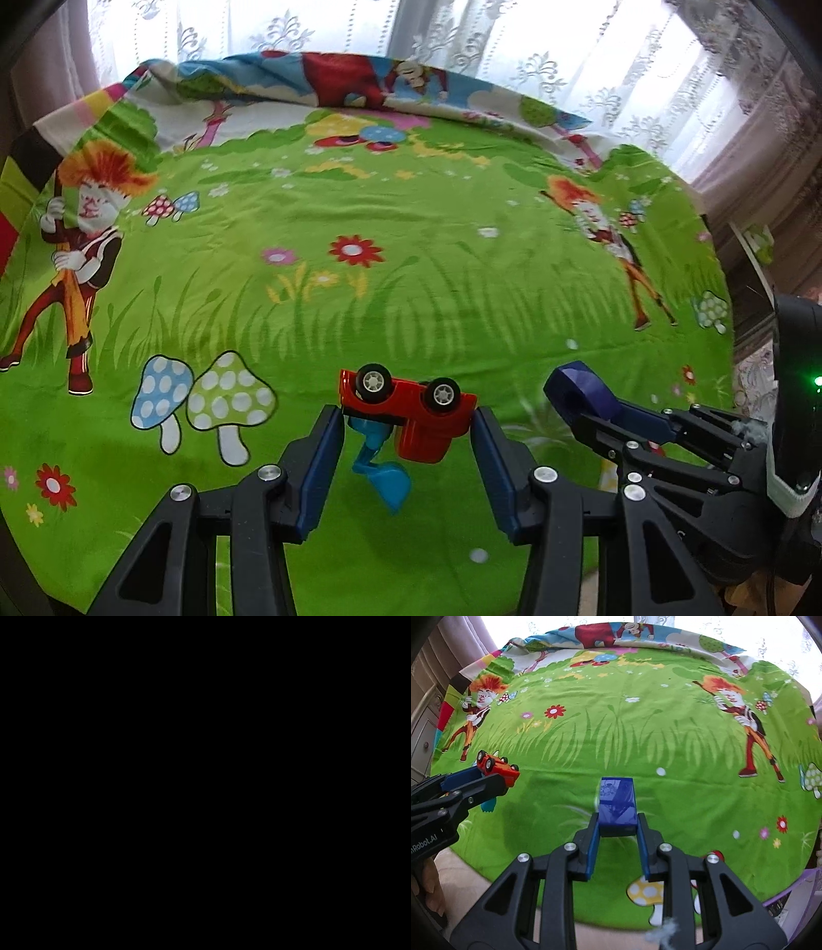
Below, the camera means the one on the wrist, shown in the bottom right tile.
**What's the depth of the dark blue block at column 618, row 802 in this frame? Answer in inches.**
About 4.6 inches from the camera.

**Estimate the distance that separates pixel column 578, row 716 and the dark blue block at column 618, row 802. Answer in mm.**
159 millimetres or so.

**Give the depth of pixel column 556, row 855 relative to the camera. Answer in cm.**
7.0 centimetres.

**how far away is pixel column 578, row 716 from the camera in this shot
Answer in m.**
0.217 metres, roughly.

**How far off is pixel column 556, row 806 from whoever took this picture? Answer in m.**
Depth: 0.165 metres.

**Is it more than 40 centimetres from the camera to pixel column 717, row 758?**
no

